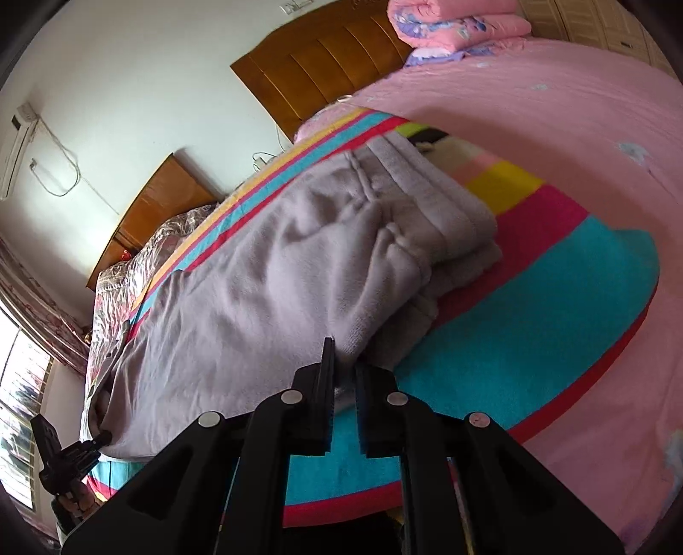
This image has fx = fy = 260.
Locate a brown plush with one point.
The camera can't see the brown plush from here.

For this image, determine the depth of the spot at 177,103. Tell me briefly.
Seen from the camera, the spot at 177,103 lies at a depth of 103.8 centimeters.

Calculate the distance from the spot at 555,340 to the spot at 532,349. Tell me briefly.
As the crow flies, the spot at 555,340 to the spot at 532,349 is 1.2 centimeters.

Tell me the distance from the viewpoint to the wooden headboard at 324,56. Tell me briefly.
The wooden headboard at 324,56 has a depth from the camera of 98.4 centimeters.

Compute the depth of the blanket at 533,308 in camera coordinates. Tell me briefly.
The range from the camera to the blanket at 533,308 is 9.9 centimeters.

